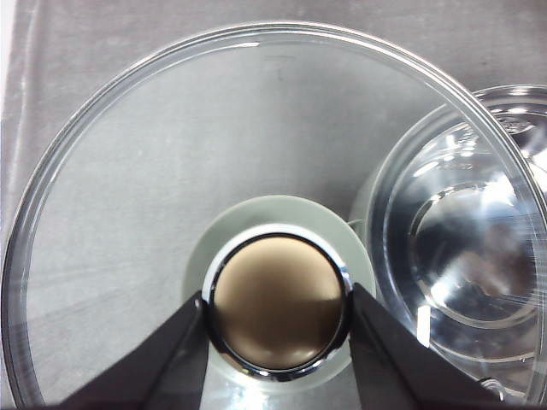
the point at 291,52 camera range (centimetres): 48.3
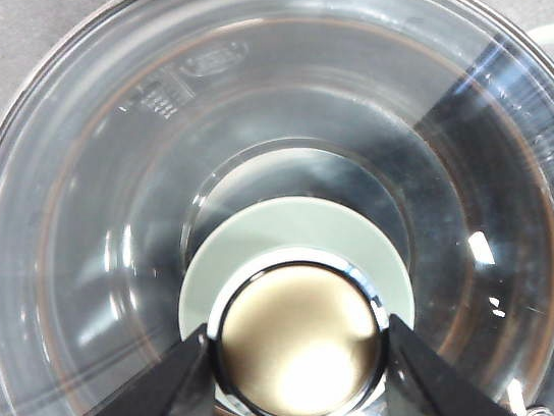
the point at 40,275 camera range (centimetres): 19.3
